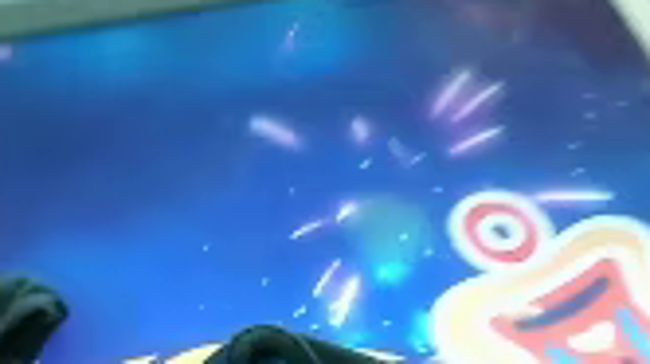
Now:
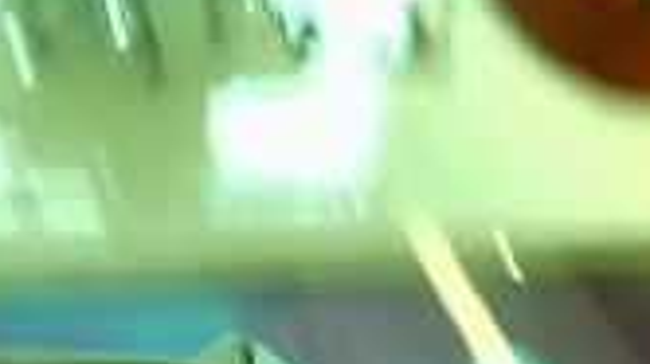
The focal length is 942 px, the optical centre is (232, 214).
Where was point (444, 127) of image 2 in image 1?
out of view
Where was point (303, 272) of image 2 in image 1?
out of view
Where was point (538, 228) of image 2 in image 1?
out of view
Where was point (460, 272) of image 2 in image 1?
out of view
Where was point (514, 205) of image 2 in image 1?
out of view
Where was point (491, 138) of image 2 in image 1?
out of view
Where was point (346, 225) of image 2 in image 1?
out of view
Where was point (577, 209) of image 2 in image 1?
out of view
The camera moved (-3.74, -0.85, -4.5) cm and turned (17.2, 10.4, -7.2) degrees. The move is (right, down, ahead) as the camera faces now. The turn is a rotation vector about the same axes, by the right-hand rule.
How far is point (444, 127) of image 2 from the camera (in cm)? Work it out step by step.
Match in image 1: out of view, so can't triangulate
Estimated depth ~ 130.3 cm
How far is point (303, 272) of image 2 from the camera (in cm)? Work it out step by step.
Match in image 1: out of view, so can't triangulate
Estimated depth ~ 103.8 cm
